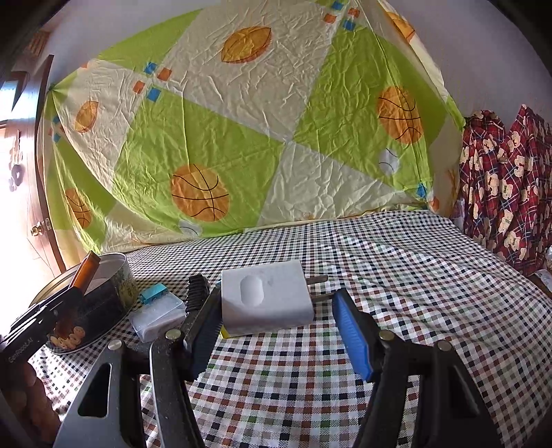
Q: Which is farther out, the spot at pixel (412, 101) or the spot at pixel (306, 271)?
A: the spot at pixel (412, 101)
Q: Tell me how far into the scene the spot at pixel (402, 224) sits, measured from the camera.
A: ~404mm
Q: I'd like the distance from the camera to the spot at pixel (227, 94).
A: ~414mm
